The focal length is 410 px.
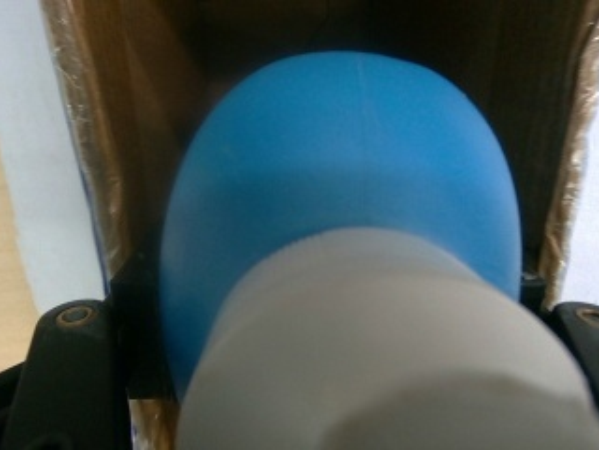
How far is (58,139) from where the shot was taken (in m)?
0.236

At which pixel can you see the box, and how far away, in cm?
(96, 141), 7.6 cm

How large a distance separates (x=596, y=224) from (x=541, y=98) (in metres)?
0.226

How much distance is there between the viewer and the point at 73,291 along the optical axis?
269mm

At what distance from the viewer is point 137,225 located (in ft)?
0.290

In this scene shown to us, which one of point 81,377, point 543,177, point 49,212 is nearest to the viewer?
point 81,377

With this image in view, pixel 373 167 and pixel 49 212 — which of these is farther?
pixel 49 212

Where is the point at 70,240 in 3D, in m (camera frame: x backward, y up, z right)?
(-0.257, -0.011, -0.151)

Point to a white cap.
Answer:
(395,359)

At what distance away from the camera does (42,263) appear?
262 millimetres

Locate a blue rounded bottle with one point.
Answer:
(339,169)

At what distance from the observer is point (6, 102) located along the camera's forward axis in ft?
0.747

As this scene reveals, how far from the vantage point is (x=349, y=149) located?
79 millimetres

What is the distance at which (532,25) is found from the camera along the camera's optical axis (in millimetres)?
89

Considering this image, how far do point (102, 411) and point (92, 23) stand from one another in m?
0.071

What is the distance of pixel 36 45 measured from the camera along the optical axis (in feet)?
0.718

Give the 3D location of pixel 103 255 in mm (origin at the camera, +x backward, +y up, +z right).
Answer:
(-78, -6, -39)

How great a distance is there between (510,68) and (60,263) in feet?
0.902

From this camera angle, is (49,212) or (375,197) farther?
(49,212)

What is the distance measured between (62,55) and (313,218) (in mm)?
54
